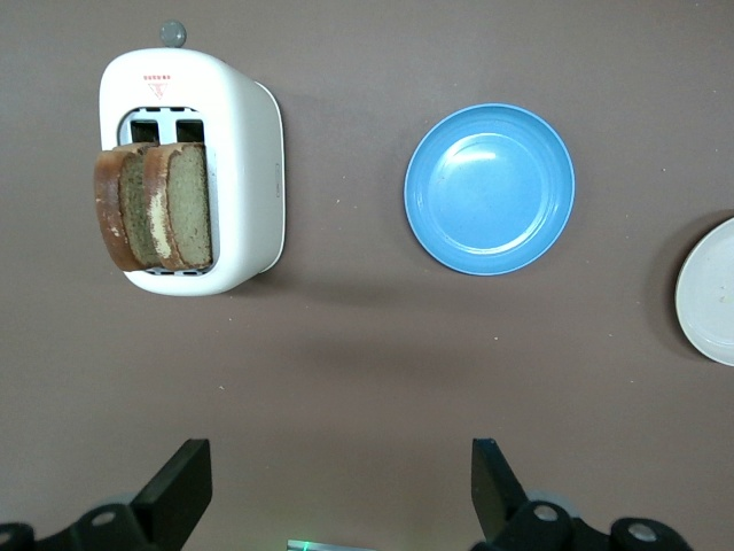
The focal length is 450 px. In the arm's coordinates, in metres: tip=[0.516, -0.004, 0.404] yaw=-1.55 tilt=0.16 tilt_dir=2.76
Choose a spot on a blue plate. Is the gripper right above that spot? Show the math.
Blue plate: pixel (490, 175)
Going straight down, the gripper lands at: (383, 251)
Gap right in the image ≈ 0.130 m
Gap up in the image ≈ 0.093 m
Image right, in the arm's axes = (cos(yaw), sin(yaw)) = (cos(-1.55), sin(-1.55)) = (0.021, -1.000)
Image up, in the arm's axes = (-sin(yaw), cos(yaw)) = (1.000, 0.021)
Move = gap right × image right + gap up × image up = 0.130 × (0.021, -1.000) + 0.093 × (1.000, 0.021) = (0.096, -0.128) m
Target = tip + move = (0.516, -0.004) + (0.096, -0.128) = (0.612, -0.132) m
Distance to move = √(0.096² + (-0.128)²) = 0.160 m
Lined up (within 0.02 m)? 0.160 ≥ 0.02, so no
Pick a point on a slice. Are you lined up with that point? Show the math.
Slice: pixel (174, 171)
Going straight down, the gripper lands at: (383, 251)
Gap right in the image ≈ -0.156 m
Gap up in the image ≈ 0.103 m
Image right, in the arm's axes = (cos(yaw), sin(yaw)) = (cos(-1.55), sin(-1.55)) = (0.021, -1.000)
Image up, in the arm's axes = (-sin(yaw), cos(yaw)) = (1.000, 0.021)
Move = gap right × image right + gap up × image up = -0.156 × (0.021, -1.000) + 0.103 × (1.000, 0.021) = (0.100, 0.158) m
Target = tip + move = (0.516, -0.004) + (0.100, 0.158) = (0.616, 0.154) m
Distance to move = √(0.100² + 0.158²) = 0.187 m
Lined up (within 0.02 m)? 0.187 ≥ 0.02, so no
